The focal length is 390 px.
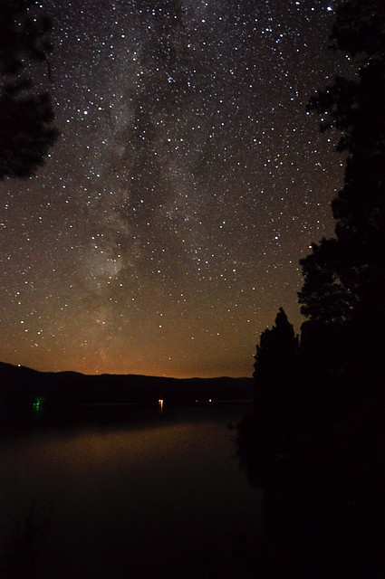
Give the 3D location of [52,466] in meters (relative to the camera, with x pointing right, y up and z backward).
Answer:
(-10.89, -13.82, -30.58)

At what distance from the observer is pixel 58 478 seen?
26.0 meters

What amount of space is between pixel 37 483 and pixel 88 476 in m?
3.71

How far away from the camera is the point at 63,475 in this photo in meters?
27.0

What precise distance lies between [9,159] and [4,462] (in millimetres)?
31658

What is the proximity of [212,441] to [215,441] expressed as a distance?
0.81 meters

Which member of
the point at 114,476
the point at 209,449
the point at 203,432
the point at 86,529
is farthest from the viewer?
the point at 203,432

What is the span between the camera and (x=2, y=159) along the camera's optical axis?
8195mm

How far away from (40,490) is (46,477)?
4.77 meters

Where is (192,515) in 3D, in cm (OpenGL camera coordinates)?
(0, -902, -1563)

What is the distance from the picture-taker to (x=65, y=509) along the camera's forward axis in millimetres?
17578

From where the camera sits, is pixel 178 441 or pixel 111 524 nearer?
pixel 111 524

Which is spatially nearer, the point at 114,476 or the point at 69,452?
the point at 114,476

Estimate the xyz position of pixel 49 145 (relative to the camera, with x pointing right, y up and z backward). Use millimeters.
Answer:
(-3096, 3126, -8477)

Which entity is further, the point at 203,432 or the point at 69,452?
the point at 203,432

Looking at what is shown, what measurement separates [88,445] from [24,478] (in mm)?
19296

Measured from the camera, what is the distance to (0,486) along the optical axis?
22969 mm

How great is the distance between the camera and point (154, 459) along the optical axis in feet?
109

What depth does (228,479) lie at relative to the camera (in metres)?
21.9

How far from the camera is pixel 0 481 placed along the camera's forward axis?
24422 mm

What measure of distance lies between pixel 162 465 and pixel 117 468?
11.2ft

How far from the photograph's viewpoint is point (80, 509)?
17625 mm

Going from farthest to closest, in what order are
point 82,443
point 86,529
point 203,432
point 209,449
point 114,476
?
point 203,432 > point 82,443 > point 209,449 > point 114,476 > point 86,529
